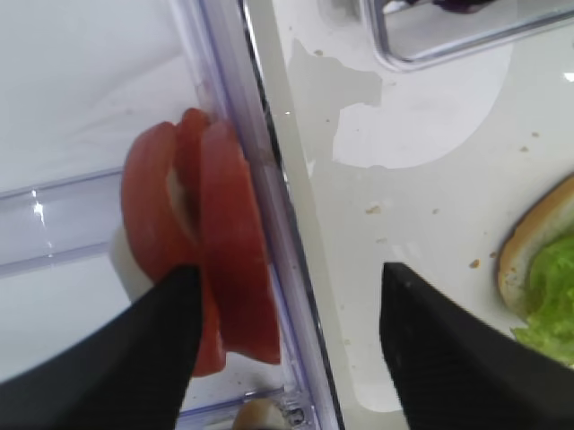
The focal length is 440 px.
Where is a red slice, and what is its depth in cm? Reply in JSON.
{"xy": [231, 230], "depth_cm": 11.2}
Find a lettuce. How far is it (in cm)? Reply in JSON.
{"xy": [549, 333], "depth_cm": 17.7}
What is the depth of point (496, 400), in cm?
6.2
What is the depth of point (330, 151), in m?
0.170
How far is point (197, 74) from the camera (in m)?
0.155
